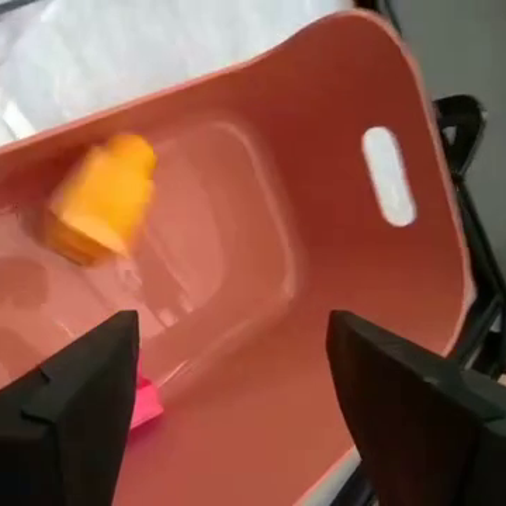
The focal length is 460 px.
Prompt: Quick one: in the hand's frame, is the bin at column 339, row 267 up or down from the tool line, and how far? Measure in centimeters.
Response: down by 6.6

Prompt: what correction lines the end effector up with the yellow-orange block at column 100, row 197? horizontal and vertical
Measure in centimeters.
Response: left by 6.3; up by 0.1

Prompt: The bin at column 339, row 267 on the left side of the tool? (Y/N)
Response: N.

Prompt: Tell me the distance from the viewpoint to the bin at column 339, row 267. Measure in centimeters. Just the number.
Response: 32.2

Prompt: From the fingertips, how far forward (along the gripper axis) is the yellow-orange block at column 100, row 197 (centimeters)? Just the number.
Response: 13.5

